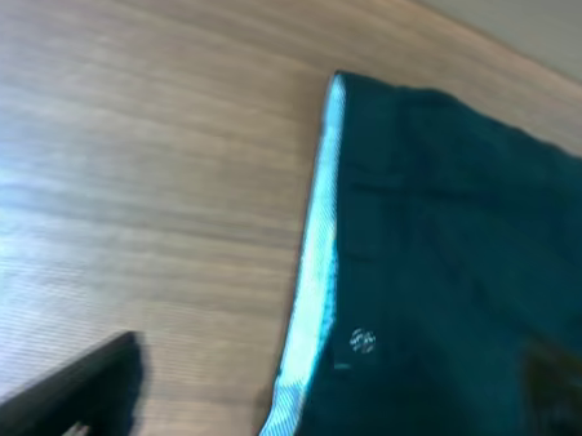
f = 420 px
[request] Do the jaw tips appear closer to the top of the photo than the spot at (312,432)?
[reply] yes
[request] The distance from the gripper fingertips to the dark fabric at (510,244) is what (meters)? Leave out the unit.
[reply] 0.284
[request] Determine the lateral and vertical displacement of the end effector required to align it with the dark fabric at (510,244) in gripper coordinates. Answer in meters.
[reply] 0.143 to the right and 0.107 down
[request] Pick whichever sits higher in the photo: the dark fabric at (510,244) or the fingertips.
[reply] the dark fabric at (510,244)
